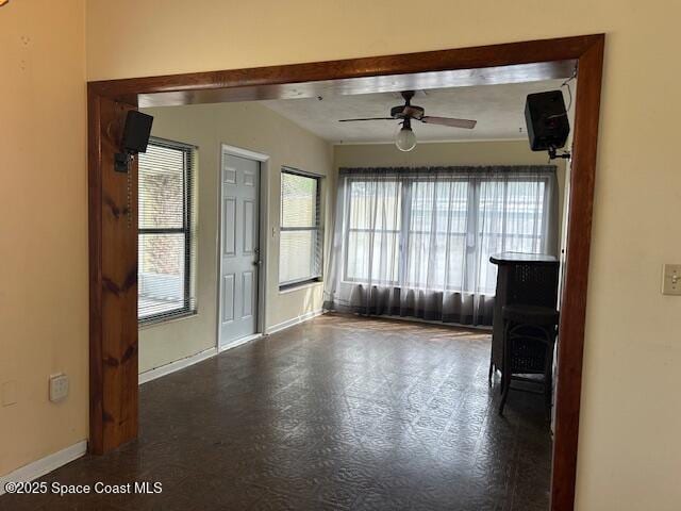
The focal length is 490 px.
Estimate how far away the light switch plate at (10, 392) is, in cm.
236.5
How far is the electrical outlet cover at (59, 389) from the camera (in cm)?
259.6
